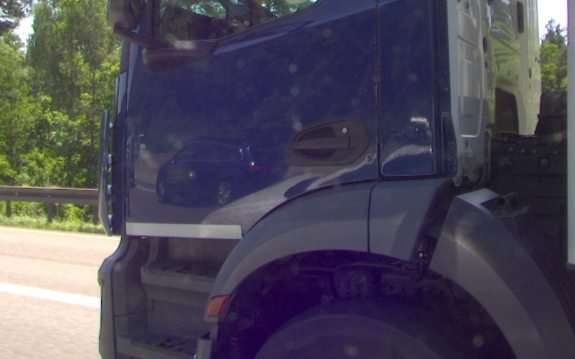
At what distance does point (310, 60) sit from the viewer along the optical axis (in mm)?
2181

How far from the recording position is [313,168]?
7.16 feet

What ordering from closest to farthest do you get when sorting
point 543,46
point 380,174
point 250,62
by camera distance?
point 380,174, point 250,62, point 543,46

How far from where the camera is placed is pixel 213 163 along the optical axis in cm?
238

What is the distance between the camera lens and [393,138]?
2.05 m

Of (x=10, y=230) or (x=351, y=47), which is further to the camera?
(x=10, y=230)

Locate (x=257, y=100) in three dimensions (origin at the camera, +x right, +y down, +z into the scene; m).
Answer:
(-0.11, -0.27, 2.27)

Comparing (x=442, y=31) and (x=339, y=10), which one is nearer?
(x=442, y=31)

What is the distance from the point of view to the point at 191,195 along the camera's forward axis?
2.47m

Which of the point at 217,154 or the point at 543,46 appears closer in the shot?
the point at 217,154

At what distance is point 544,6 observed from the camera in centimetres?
317

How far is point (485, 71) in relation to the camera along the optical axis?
76.6 inches

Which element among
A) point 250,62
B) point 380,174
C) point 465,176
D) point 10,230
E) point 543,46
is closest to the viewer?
point 465,176

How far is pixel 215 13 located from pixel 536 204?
136 cm

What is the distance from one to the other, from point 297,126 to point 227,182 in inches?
14.0

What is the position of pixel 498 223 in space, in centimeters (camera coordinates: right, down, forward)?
(75, 15, 233)

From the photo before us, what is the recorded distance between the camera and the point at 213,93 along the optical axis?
7.80ft

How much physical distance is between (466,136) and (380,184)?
300 millimetres

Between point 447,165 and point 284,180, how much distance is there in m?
0.58

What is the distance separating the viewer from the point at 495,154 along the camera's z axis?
6.44 feet

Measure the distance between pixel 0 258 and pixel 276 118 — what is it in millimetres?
7666

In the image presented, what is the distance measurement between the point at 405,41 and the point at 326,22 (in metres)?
0.29

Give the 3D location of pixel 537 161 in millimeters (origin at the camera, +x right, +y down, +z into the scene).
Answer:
(984, -72, 2567)
